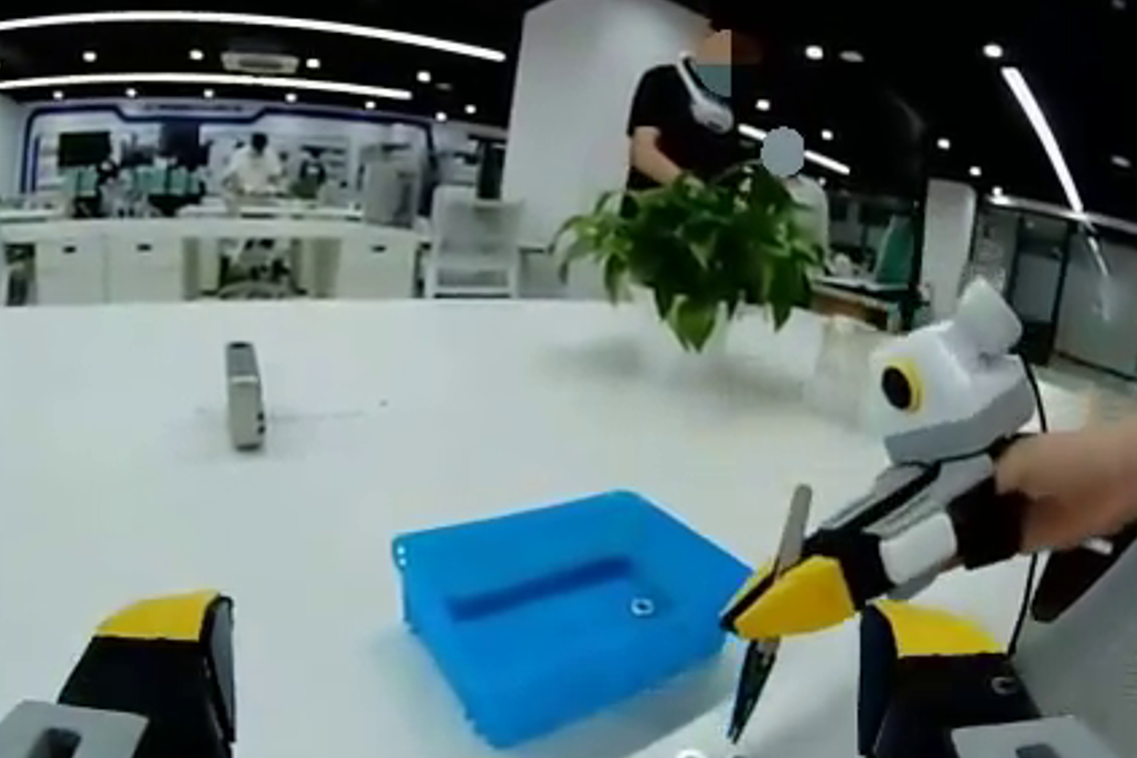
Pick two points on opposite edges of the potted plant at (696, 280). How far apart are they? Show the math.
True size ≈ 23.2 cm
Edges: (674, 180), (709, 340)
Size in pixels = √((709 - 674)² + (340 - 180)²) = 164 px
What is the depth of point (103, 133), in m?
3.639
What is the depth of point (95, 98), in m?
4.027
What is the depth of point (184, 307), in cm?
87.9
